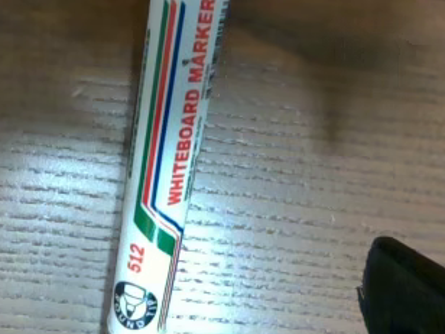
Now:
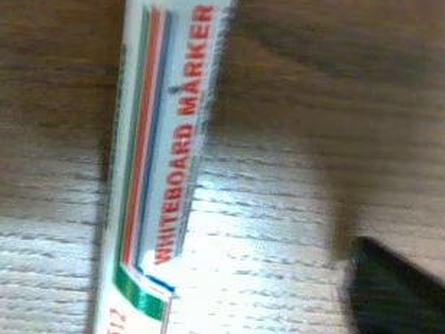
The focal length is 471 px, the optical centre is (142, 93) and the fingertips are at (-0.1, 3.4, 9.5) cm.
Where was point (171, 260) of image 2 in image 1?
[180, 203]
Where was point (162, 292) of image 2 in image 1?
[173, 230]
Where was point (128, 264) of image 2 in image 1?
[146, 203]
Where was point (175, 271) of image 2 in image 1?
[183, 215]
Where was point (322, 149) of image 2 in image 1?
[304, 121]
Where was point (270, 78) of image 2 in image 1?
[260, 63]
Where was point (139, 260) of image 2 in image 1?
[155, 200]
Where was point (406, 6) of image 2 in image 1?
[366, 6]
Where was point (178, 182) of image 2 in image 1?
[187, 137]
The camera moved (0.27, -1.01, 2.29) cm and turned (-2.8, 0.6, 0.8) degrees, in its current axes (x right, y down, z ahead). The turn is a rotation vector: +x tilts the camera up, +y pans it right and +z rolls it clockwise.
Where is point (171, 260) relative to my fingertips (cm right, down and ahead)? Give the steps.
Same point in image 1: (180, 203)
Lens distortion: small
Without the rotation = (180, 203) rotated by (2.8, -0.6, -0.8) degrees = (176, 178)
Parallax in y = 178 − 260 = -82 px
Pixels from centre = 178 − 93 = 85 px
Depth = (focal length × move down − pixels from centre × move ahead) ÷ parallax = (471 × (-1.01) − 85 × 2.29) ÷ (-82) = (-475.71 − 194.65) ÷ (-82) = -670.36 ÷ (-82) = 8.2 cm
Right of the camera = (x − centre x) × depth ÷ focal length = (171 − 142) × 8.2 ÷ 471 = 0.5 cm
Down from the camera = (y − centre y) × depth ÷ focal length = (260 − 93) × 8.2 ÷ 471 = 2.9 cm
Offset = (right, down, depth) − fingertips = (0.5, 2.9, 8.2) − (-0.1, 3.4, 9.5) = (0.6, -0.5, -1.3) cm
Would the fingertips close on that exact spot? maybe
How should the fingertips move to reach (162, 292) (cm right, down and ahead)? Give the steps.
Same point in image 1: (173, 230)
Lens distortion: small
Without the rotation = (173, 230) rotated by (2.8, -0.6, -0.8) degrees = (169, 205)
Parallax in y = 205 − 292 = -87 px
Pixels from centre = 205 − 93 = 112 px
Depth = (focal length × move down − pixels from centre × move ahead) ÷ parallax = (471 × (-1.01) − 112 × 2.29) ÷ (-87) = (-475.71 − 256.48) ÷ (-87) = -732.19 ÷ (-87) = 8.4 cm
Right of the camera = (x − centre x) × depth ÷ focal length = (162 − 142) × 8.4 ÷ 471 = 0.4 cm
Down from the camera = (y − centre y) × depth ÷ focal length = (292 − 93) × 8.4 ÷ 471 = 3.5 cm
Offset = (right, down, depth) − fingertips = (0.4, 3.5, 8.4) − (-0.1, 3.4, 9.5) = (0.5, 0.1, -1.1) cm
Would the fingertips close on that exact spot? yes
